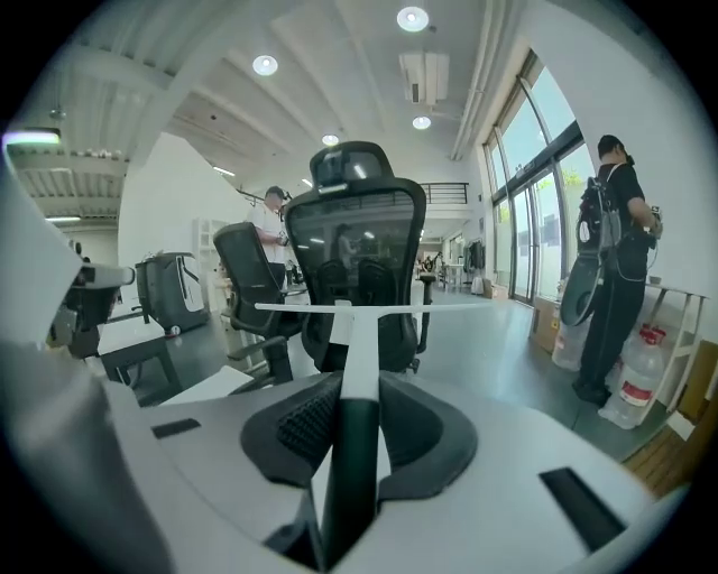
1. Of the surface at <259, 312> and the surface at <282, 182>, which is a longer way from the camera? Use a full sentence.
Between the surface at <282, 182> and the surface at <259, 312>, the one that lies farther from the camera is the surface at <282, 182>.
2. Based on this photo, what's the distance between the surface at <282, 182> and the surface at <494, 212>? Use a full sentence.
The actual distance between the surface at <282, 182> and the surface at <494, 212> is close to 7.09 meters.
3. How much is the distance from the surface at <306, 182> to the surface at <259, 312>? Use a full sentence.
Going straight from the surface at <306, 182> to the surface at <259, 312> covers 6.24 meters.
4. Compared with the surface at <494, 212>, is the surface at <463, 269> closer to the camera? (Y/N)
N
